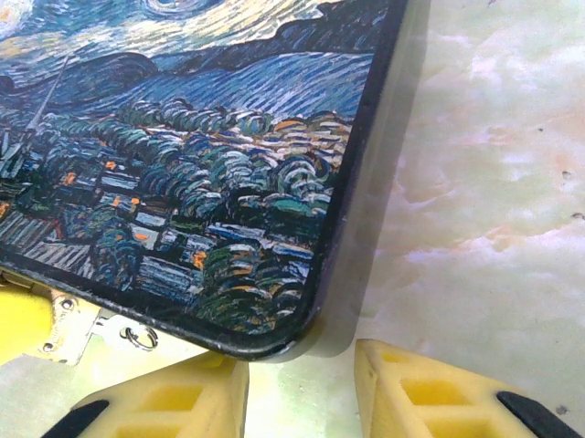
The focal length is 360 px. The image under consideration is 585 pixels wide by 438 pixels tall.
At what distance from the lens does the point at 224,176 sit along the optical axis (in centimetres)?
8.4

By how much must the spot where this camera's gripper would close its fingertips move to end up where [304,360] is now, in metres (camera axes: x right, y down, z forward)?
(0.002, 0.021, 0.052)

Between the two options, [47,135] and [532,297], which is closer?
[47,135]

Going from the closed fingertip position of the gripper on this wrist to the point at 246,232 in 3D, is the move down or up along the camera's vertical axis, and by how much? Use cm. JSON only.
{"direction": "up", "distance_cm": 3.4}

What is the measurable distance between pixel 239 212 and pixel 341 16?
58 mm

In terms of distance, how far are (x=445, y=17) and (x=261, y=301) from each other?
196 mm

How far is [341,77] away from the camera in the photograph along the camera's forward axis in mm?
84

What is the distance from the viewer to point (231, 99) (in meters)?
0.092

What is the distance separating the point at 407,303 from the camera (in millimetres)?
144

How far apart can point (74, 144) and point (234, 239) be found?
62 mm

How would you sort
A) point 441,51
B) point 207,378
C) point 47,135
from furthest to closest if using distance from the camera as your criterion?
point 441,51
point 47,135
point 207,378

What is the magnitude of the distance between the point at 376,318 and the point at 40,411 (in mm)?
165

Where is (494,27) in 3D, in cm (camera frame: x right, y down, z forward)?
(10.2, -9.9, 18.1)

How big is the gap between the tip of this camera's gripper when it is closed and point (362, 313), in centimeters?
6.0

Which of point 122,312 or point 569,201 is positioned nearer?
point 122,312

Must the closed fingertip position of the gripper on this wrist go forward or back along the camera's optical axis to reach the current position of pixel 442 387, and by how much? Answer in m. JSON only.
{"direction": "back", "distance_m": 0.022}

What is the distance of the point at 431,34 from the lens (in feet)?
0.624

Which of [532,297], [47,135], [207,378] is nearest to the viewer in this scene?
[207,378]

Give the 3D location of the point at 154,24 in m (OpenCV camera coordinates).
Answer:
(-0.045, -0.062, 0.112)

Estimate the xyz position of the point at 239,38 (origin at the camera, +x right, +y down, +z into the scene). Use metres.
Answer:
(-0.015, -0.051, 0.099)

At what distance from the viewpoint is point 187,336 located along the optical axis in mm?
73

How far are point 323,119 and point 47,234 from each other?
0.077 metres

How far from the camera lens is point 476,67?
175 millimetres

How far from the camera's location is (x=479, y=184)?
0.504 ft

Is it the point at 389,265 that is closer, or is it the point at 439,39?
the point at 389,265

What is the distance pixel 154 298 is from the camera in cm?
7.8

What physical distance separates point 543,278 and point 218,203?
0.414 feet
